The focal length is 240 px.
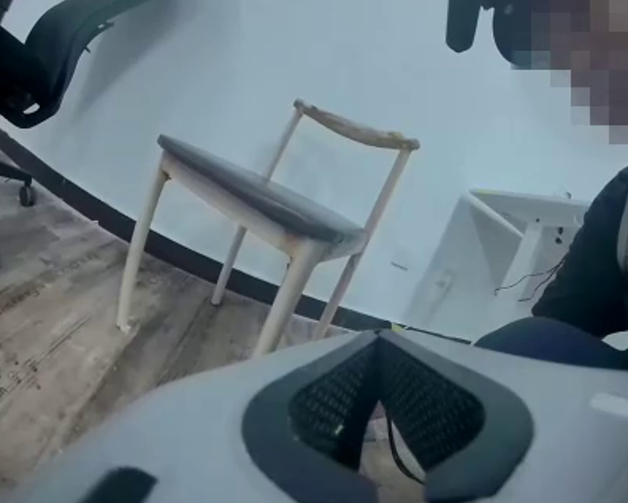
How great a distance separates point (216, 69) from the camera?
2.250 ft

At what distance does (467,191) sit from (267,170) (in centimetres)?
83.8

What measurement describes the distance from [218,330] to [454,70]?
4.304 feet

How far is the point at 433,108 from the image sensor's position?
2.553ft

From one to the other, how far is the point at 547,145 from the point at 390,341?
159.2 cm

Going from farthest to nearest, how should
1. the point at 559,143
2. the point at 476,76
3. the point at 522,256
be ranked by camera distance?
the point at 559,143
the point at 476,76
the point at 522,256

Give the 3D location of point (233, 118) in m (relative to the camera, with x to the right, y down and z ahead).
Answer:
(-0.289, -0.440, 0.742)

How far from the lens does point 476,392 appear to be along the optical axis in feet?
0.179

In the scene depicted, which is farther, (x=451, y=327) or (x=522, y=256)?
(x=451, y=327)

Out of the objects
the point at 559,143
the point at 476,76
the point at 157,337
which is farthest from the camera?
the point at 559,143

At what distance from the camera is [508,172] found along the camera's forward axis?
0.878 meters

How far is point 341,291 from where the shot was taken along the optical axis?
619 mm

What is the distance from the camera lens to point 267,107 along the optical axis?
740 millimetres

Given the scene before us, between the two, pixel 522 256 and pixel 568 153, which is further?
pixel 568 153

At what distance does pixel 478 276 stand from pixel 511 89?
99.5 cm

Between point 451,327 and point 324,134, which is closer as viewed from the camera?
point 324,134

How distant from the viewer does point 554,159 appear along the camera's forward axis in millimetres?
878

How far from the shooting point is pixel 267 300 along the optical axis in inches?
36.12

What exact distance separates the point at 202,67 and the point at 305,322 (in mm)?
991

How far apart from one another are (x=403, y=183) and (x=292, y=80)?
567mm

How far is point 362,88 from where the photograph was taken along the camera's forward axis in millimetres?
743

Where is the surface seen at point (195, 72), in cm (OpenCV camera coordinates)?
(-44.1, -59.5, 68.1)

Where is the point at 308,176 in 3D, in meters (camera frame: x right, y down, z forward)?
(-0.025, -0.260, 0.820)
